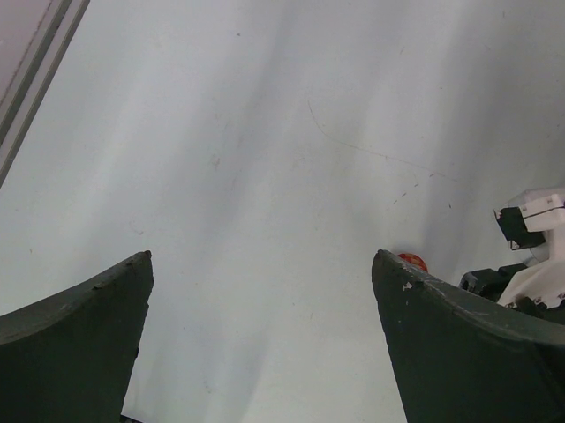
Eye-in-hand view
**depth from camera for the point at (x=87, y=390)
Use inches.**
3.6 inches

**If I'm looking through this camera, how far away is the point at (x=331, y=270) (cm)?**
35.4 centimeters

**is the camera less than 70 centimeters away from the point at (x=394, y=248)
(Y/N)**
Y

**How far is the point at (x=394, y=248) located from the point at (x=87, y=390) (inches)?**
12.2 inches

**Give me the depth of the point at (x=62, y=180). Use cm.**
33.5 centimeters

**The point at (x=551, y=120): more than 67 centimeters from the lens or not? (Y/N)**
N

